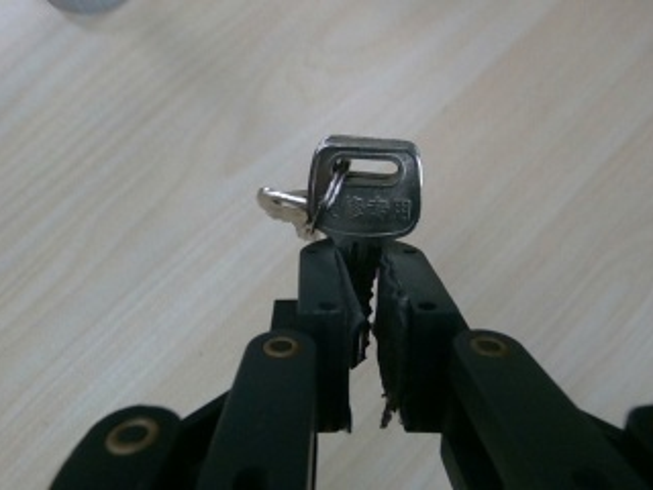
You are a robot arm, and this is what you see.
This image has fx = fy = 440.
Locate a silver key and estimate the distance from the camera (cm). If it isn't there, say 'can't see it'. 366,192, 10.9 cm
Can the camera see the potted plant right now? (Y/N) N
depth of the spot at 203,211
I need it in cm. That's 22.1 cm.
